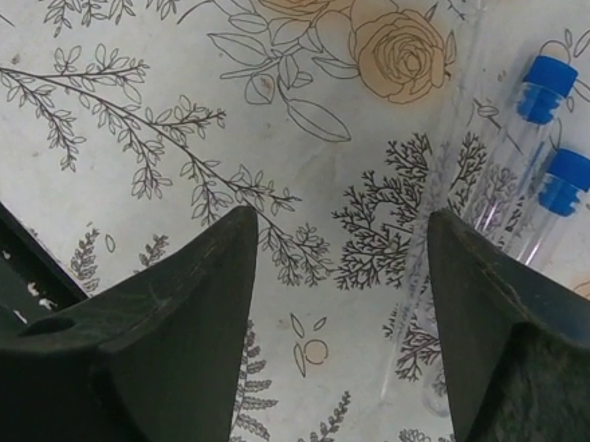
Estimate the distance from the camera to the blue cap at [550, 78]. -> 15.9 cm
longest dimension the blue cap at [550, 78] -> 1.9 cm
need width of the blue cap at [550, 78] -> 1.2 cm
